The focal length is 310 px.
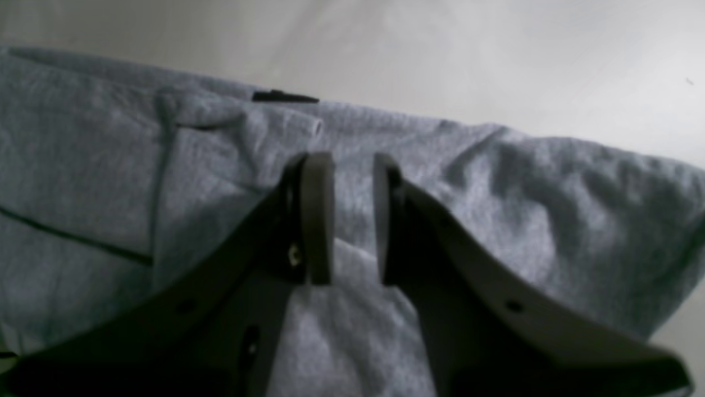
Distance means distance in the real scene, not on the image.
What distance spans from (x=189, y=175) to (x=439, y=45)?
0.150 m

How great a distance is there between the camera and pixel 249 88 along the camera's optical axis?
172mm

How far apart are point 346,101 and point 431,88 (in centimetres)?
4.8

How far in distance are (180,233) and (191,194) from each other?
2.0cm

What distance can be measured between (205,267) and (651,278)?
19.0 cm

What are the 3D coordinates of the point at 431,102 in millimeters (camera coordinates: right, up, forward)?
(44, 54, 172)

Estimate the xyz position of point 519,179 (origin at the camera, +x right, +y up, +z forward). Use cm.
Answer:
(8.0, 0.9, 14.7)

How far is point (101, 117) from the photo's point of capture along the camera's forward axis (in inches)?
6.77

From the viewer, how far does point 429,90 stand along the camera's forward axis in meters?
0.172

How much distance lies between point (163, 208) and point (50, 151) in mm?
83

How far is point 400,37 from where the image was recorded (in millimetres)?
173

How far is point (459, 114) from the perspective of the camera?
172 mm

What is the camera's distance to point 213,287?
0.061m

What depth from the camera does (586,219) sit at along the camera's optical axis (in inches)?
5.56

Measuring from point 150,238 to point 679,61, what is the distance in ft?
1.007

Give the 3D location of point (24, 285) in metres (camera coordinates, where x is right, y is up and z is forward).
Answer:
(-0.182, -0.048, 0.168)

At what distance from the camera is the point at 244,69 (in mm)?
174

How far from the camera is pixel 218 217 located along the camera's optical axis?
14.4 centimetres
